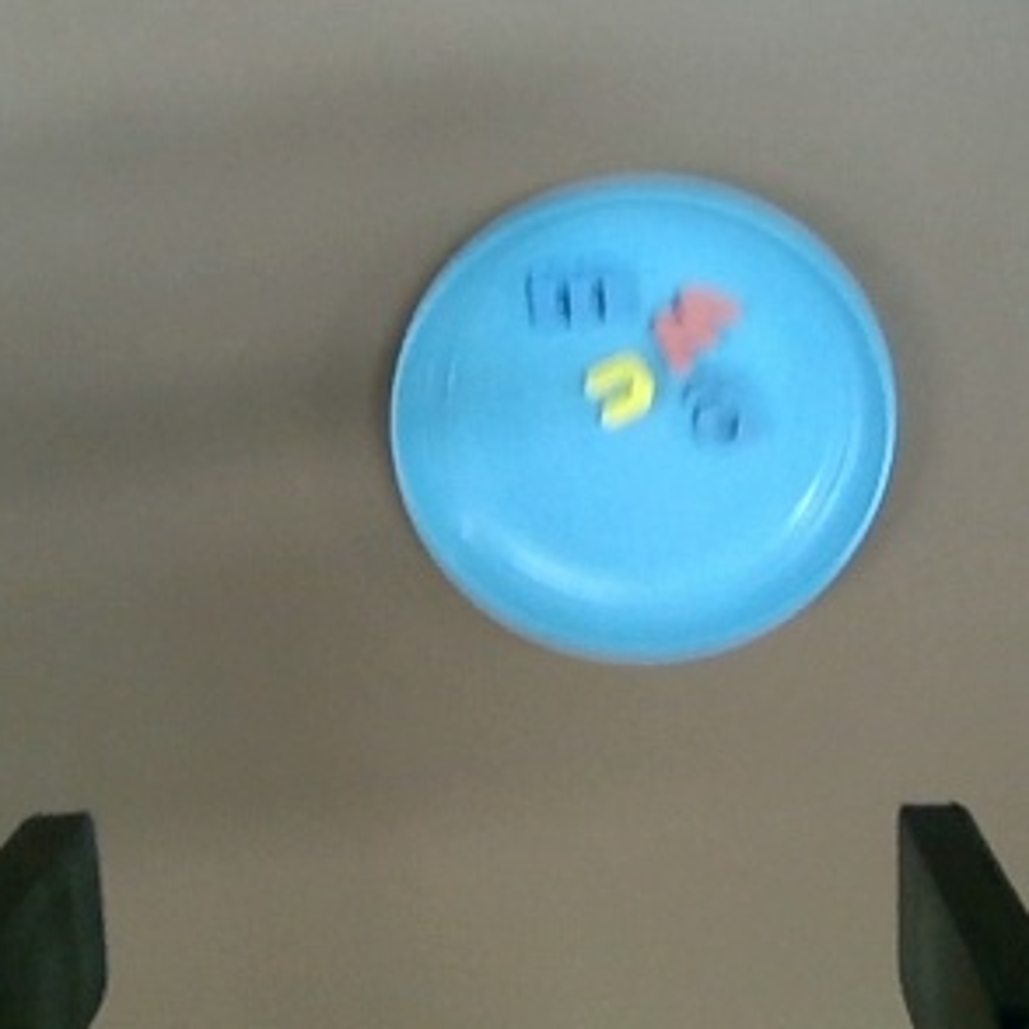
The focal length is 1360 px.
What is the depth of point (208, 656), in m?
0.591
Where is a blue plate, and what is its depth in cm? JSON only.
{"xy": [642, 397], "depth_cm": 54.3}
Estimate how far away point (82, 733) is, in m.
0.603
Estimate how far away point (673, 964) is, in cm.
62.8
